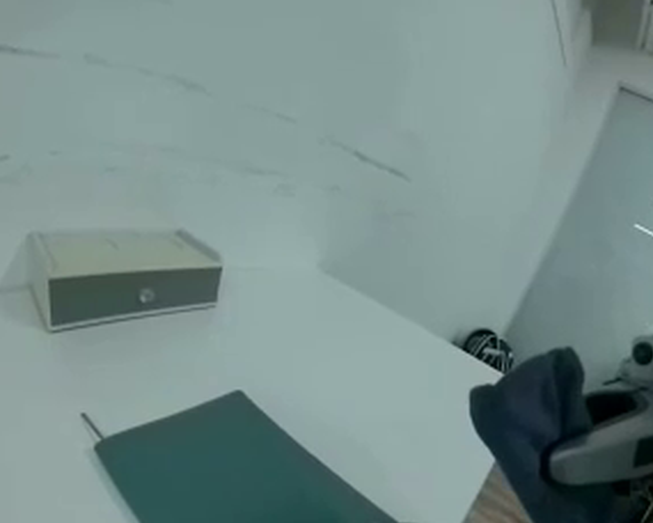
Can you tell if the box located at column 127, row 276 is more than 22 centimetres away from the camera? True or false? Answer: True
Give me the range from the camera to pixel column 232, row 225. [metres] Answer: Approximately 0.626 metres
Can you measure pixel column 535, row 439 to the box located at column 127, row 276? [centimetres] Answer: Approximately 48.6 centimetres
